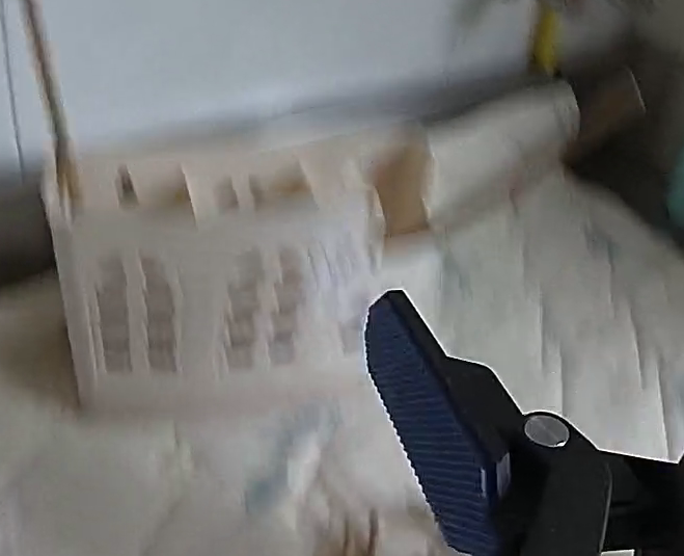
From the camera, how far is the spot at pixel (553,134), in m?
0.57 metres

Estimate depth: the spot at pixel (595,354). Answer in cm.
43 centimetres

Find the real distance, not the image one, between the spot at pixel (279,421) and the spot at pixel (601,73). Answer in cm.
50 centimetres

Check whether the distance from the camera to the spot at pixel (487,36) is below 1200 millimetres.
yes

